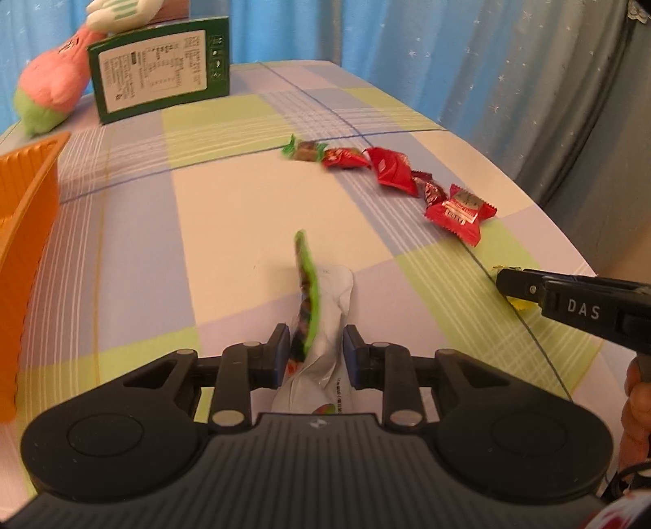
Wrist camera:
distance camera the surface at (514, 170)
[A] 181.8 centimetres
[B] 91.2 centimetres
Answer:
B
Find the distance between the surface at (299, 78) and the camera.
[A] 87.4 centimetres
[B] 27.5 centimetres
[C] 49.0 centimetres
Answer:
C
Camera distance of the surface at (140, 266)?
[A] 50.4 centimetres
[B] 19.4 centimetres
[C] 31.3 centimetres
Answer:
B
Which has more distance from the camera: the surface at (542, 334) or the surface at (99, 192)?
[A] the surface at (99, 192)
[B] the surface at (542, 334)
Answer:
A
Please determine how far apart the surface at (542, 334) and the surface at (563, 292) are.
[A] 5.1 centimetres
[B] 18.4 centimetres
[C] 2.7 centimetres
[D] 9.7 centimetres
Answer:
D
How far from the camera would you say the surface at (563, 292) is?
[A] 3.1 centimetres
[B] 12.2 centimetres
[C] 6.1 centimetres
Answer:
B
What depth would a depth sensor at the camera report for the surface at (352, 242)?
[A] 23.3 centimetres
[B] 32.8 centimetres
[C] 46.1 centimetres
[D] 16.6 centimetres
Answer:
A
